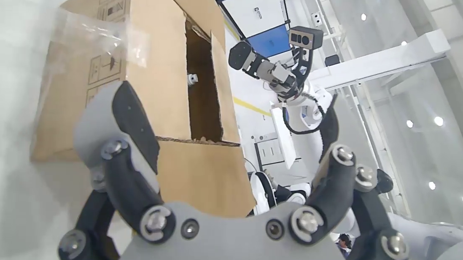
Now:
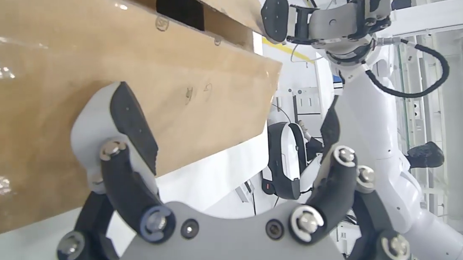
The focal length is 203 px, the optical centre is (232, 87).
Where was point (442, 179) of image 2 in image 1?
[403, 211]
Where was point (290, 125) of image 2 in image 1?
[257, 174]
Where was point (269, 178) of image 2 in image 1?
hidden
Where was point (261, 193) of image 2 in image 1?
hidden
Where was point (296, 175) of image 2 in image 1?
hidden
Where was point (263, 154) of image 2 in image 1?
hidden
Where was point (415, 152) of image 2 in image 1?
hidden
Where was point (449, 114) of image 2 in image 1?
[393, 150]
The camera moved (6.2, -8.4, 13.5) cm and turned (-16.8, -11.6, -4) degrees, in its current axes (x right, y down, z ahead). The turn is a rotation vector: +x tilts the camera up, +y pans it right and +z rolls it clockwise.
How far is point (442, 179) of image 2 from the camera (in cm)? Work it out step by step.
Match in image 1: (403, 211)
Lens distortion: too large to triangulate
Depth by eye ~ 487.2 cm
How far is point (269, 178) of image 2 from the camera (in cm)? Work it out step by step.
Match in image 1: hidden, so can't triangulate
Depth by eye ~ 190.7 cm
